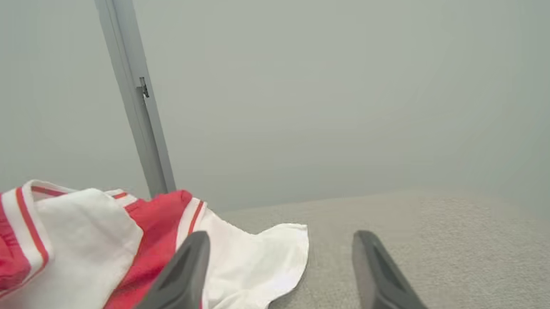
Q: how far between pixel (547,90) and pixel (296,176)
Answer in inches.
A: Roughly 19.0 inches.
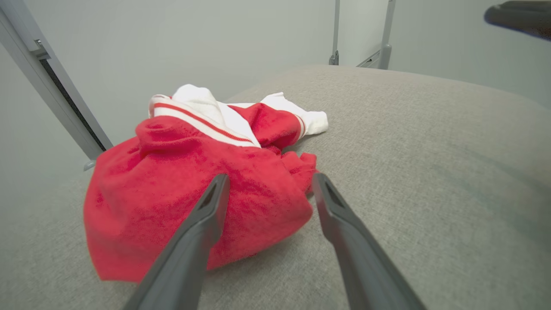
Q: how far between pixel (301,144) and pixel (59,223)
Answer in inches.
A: Roughly 9.4 inches.
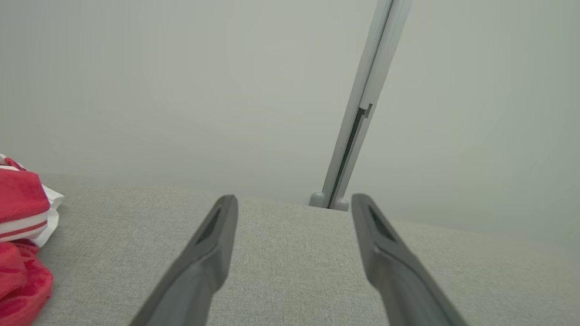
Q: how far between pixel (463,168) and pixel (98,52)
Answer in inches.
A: Roughly 35.9 inches.
